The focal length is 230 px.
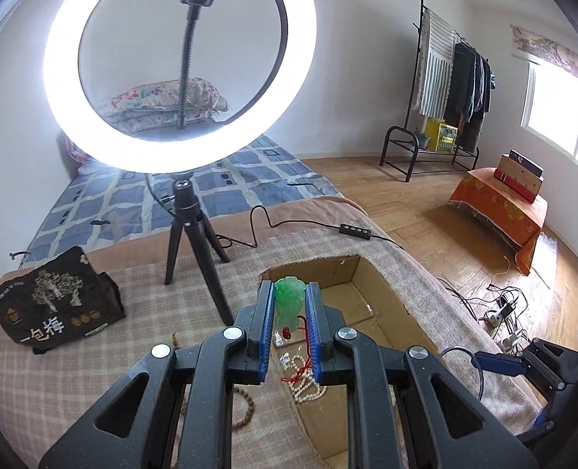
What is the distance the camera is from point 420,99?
1.382 m

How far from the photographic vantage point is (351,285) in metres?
0.373

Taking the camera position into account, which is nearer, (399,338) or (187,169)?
(187,169)

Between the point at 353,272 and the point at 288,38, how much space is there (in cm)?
34.0

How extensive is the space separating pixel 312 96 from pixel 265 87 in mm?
1565

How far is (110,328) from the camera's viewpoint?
0.857ft

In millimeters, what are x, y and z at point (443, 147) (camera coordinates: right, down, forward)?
(1427, -795, 1709)

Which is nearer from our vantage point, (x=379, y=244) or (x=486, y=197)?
(x=379, y=244)

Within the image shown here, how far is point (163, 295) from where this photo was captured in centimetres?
33.3

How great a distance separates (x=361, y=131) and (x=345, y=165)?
40.1cm

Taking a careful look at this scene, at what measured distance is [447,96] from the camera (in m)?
1.447

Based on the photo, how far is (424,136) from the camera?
1.602 m

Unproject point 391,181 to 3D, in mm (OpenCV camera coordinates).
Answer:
(772, -400, 1618)

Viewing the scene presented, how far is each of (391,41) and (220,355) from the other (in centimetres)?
230.7

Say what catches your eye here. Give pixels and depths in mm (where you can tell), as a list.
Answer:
- open cardboard box (386, 290): 304 mm
- green jade pendant (288, 301): 117 mm
- red cord (308, 363)

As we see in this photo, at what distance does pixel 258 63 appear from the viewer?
120.1 centimetres

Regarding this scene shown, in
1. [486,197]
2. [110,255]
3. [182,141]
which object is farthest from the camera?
[486,197]

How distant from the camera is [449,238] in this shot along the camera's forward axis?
1082 millimetres
